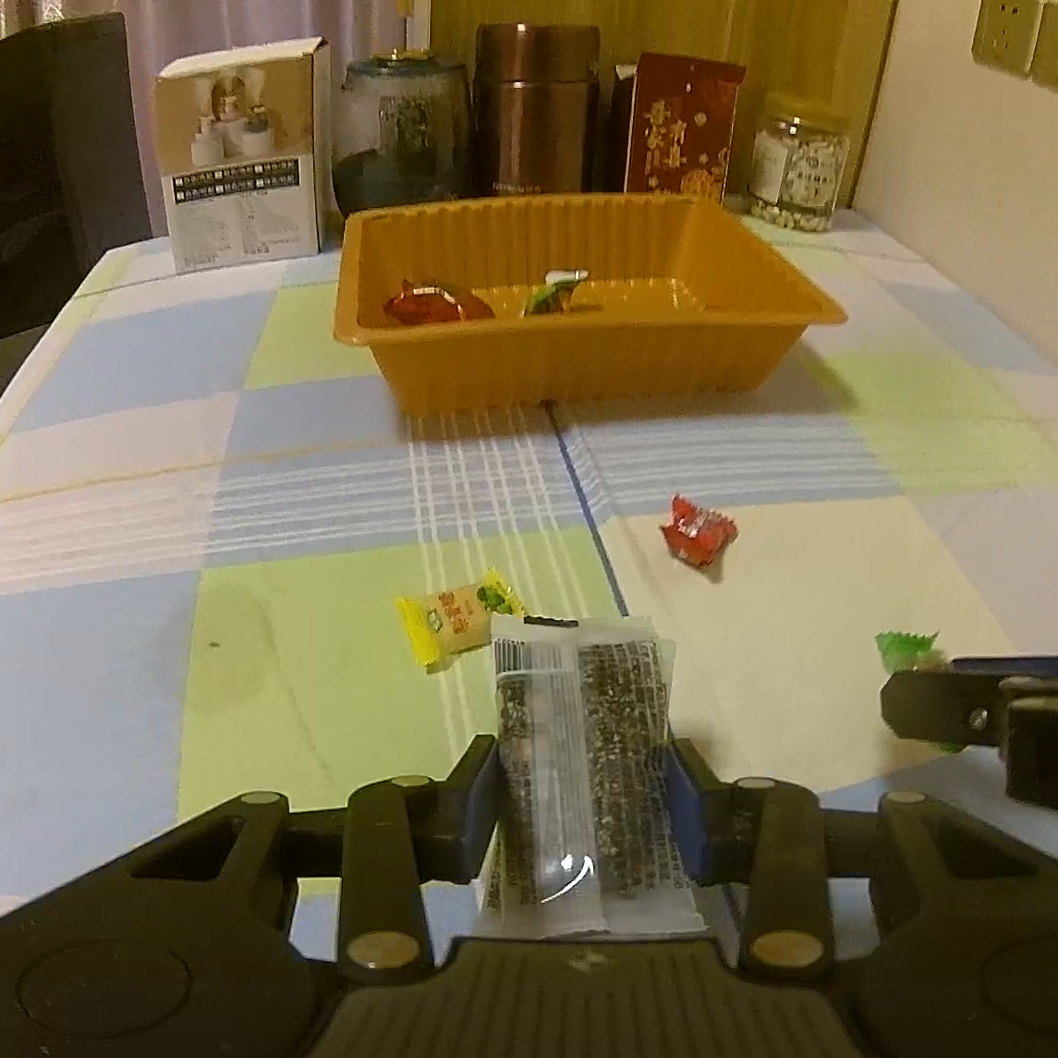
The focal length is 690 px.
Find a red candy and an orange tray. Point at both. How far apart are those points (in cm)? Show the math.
Red candy: at (696, 537), depth ≈ 29.0 cm
Orange tray: at (596, 370), depth ≈ 35.2 cm
Difference across the image ≈ 10.1 cm
Depth difference = 35.2 - 29.0 = 6.2 cm
Distance = √(difference across the image² + depth difference²) = √(10.1² + 6.2²) = 11.9 cm
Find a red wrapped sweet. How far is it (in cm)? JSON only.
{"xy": [425, 303], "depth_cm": 39.1}
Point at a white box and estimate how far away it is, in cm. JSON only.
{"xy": [245, 200], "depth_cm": 44.5}
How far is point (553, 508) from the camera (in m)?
0.316
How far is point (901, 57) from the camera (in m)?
0.548
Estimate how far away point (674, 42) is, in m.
0.532
